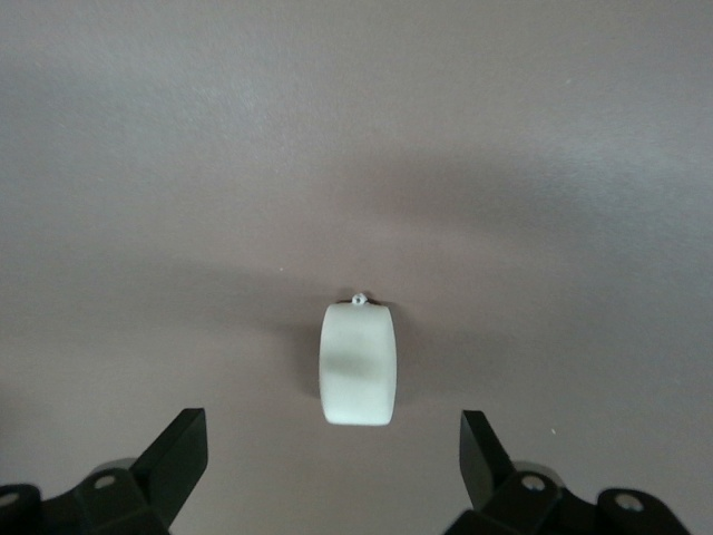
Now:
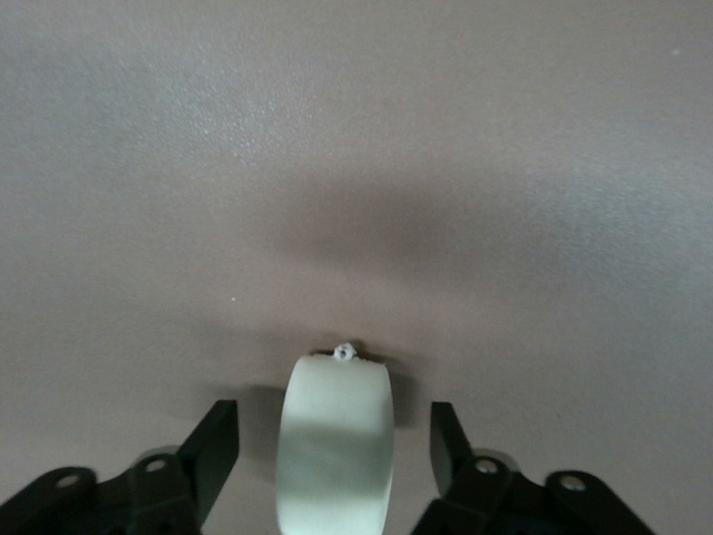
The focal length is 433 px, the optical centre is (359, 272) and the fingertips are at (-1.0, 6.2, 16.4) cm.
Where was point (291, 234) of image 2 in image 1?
[315, 206]
